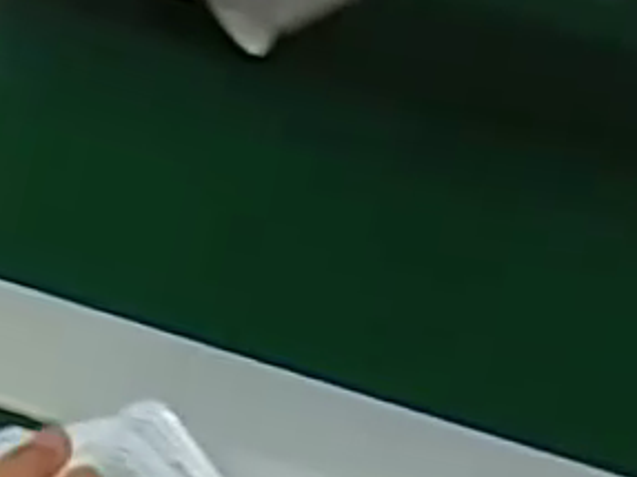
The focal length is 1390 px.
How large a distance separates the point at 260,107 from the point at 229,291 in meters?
0.107

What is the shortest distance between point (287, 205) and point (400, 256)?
0.228 feet

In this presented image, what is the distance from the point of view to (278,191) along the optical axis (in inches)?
30.78

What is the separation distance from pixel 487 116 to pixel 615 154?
0.071 metres

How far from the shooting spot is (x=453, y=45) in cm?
76.7

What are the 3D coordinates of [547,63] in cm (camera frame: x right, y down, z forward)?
(12.3, -9.4, 76.2)

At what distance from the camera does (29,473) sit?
14.52 inches

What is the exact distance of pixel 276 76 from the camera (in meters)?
0.774

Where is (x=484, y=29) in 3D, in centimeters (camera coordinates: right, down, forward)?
(9.0, -11.3, 76.3)

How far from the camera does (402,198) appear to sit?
78.1 cm

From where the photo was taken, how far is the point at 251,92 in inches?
30.42

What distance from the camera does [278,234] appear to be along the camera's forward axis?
2.571ft

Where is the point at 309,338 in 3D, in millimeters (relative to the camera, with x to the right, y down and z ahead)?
(-5, 57, 790)

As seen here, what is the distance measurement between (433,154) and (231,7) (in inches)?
8.25

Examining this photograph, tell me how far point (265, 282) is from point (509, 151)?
0.504ft

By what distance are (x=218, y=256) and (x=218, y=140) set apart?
0.066 m

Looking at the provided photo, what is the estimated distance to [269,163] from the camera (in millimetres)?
781

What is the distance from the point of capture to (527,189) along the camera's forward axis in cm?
77.1
